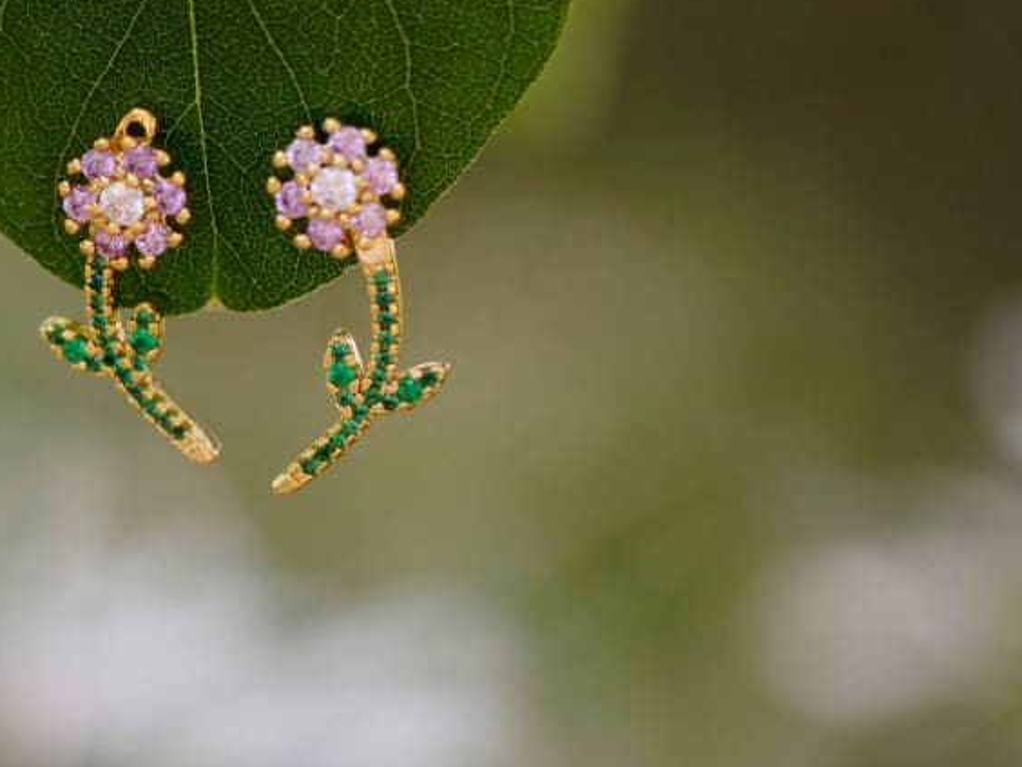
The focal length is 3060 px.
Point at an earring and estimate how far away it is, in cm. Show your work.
Pixel: (343, 229)
Endpoints: (332, 120), (361, 436)
Apparent size = √((361 − 332)² + (436 − 120)²) = 317 px
Real size ≈ 2.0 cm
Depth = focal length × real size ÷ apparent size = 3060 × 2.0 ÷ 317 = 19.3 cm
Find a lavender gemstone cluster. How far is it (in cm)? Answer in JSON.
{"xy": [334, 187], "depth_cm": 18.9}
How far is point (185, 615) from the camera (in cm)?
27.9
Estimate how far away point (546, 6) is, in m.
0.18
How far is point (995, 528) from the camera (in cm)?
31.8
